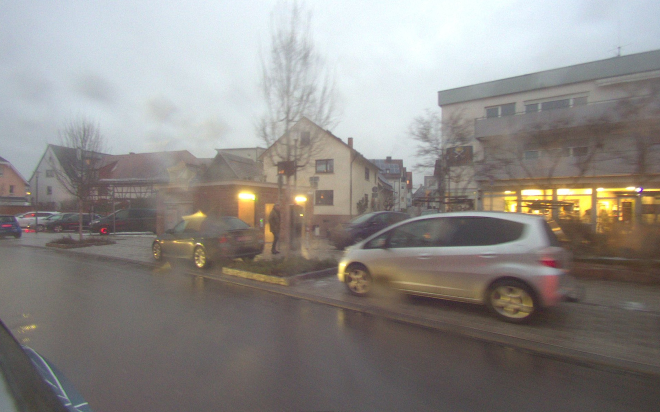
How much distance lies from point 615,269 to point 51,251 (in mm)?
20319

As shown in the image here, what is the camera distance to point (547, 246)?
4.49 metres

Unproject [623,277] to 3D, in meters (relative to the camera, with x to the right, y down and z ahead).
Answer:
(6.05, 1.42, 6.95)

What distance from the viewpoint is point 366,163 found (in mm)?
33705

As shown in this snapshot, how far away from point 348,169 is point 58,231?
2382 centimetres

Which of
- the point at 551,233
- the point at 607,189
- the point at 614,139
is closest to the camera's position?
the point at 551,233

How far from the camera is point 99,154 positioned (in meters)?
17.3

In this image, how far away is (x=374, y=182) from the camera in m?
39.0

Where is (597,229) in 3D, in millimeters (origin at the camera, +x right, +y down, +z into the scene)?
(7798, 698, 9814)

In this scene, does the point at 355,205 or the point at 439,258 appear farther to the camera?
the point at 355,205

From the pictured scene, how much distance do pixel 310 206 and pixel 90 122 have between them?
12.1 meters

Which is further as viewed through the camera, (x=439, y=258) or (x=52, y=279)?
(x=52, y=279)

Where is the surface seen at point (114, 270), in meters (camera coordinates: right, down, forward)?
(-5.91, 1.79, 9.65)

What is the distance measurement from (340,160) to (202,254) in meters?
21.1

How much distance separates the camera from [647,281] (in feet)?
22.0

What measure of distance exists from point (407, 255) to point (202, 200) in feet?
44.4

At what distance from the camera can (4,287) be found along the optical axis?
23.6 feet

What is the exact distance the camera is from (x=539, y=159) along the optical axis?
20.7 m

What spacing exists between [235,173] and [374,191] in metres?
19.0

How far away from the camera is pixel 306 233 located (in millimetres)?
13596

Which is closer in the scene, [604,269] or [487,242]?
[487,242]

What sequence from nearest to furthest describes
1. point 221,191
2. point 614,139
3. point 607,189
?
point 221,191 → point 614,139 → point 607,189

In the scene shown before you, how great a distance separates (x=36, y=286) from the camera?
7.26m
